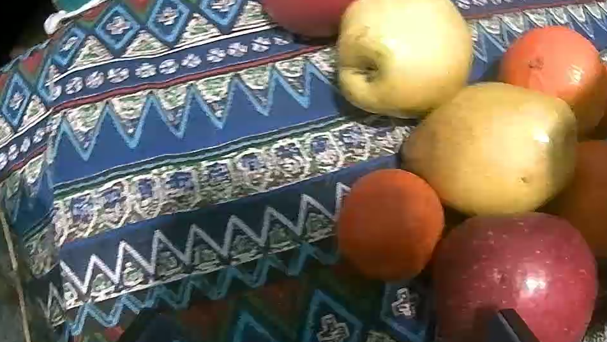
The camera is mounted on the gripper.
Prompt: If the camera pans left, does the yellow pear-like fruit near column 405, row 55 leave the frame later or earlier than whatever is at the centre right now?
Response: Earlier.

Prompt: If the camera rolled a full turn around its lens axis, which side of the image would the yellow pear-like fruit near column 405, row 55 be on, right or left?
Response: Right.

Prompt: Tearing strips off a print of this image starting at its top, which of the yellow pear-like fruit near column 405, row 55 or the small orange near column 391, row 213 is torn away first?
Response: The yellow pear-like fruit.

